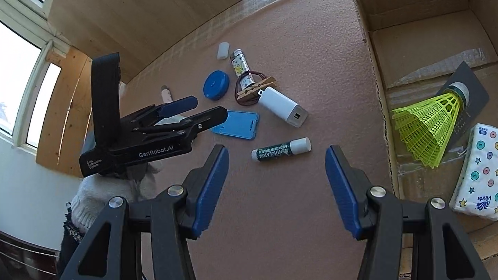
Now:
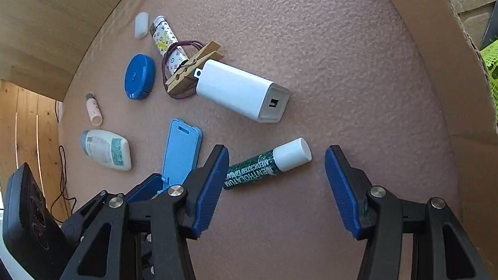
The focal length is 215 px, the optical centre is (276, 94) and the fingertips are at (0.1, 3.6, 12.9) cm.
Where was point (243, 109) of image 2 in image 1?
[281, 114]
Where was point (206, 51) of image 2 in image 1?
[267, 81]
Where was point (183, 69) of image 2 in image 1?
[250, 88]
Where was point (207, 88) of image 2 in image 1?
[264, 102]
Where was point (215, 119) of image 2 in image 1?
[264, 119]
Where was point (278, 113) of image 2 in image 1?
[299, 122]
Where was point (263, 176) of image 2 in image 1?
[282, 154]
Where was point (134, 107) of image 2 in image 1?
[208, 104]
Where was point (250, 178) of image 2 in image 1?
[275, 154]
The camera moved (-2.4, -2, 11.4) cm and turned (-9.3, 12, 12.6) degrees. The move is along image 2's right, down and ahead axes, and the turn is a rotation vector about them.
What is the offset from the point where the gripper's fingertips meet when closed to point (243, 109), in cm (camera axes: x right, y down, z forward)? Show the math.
Same point in image 1: (281, 114)
Lens distortion: small
Corrected for the turn = (281, 114) rotated by (9.3, -12, -12.6) degrees = (236, 83)
Shift in y = 83 − 109 = -26 px
Pixels from centre = 83 − 94 = -11 px
Depth = (focal length × move down − pixels from centre × move ahead) / shift = (215 × (-2) − (-11) × 11.4) / (-26) = (-430 − (-125.4)) / (-26) = -304.6 / (-26) = 11.7 cm
Right of the camera = (x − centre x) × depth / focal length = (243 − 276) × 11.7 / 215 = -1.8 cm
Down from the camera = (y − centre y) × depth / focal length = (109 − 94) × 11.7 / 215 = 0.8 cm
From the fingertips = (right, down, depth) − fingertips = (-1.8, 0.8, 11.7) − (0.1, 3.6, 12.9) = (-1.9, -2.8, -1.2) cm
Between the fingers? no
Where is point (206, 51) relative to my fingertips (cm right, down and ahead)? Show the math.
Same point in image 1: (267, 81)
Lens distortion: small
Corrected for the turn = (267, 81) rotated by (9.3, -12, -12.6) degrees = (214, 52)
Shift in x = 214 − 206 = 8 px, too small to triangulate
Depth by eye ≈ 15.9 cm
Right of the camera ≈ -5.4 cm
Down from the camera ≈ -3.3 cm
From the fingertips = (right, down, depth) − fingertips = (-5.4, -3.3, 15.9) − (0.1, 3.6, 12.9) = (-5.5, -6.9, 3.0) cm
Between the fingers? no
